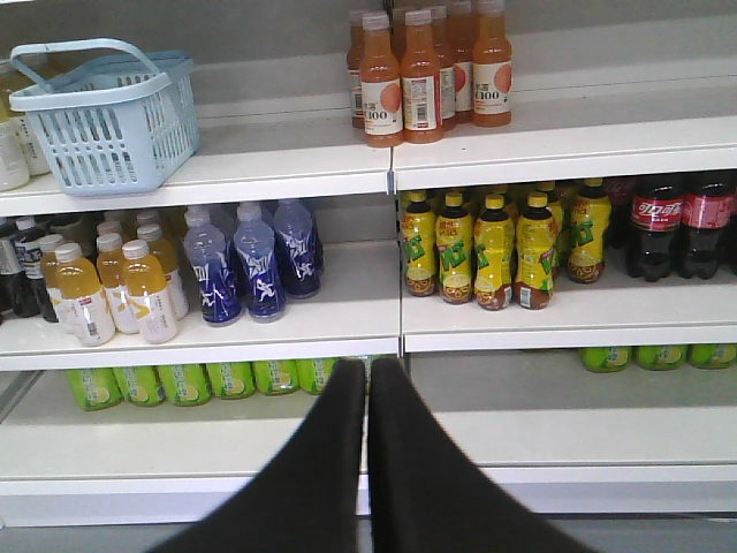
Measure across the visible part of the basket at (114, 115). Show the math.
Physical span ≈ 26.0 cm
Edge pixels: (30, 122), (194, 109)
Span in pixels = √((194 - 30)² + (122 - 109)²) = 165 px
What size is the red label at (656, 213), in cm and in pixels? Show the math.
Physical span ≈ 5.5 cm
Edge pixels: (655, 230), (657, 199)
Span in pixels = √((657 - 655)² + (230 - 199)²) = 31 px
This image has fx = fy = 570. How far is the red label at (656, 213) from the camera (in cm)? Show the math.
Distance = focal length × physical span / span in pixels = 570 × 5.5 / 31 = 101.1 cm
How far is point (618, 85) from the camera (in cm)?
108.7
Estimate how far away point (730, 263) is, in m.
1.050
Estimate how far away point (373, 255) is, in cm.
124.1
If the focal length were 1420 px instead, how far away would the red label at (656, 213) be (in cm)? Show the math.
Distance = focal length × physical span / span in pixels = 1420 × 5.5 / 31 = 251.9 cm
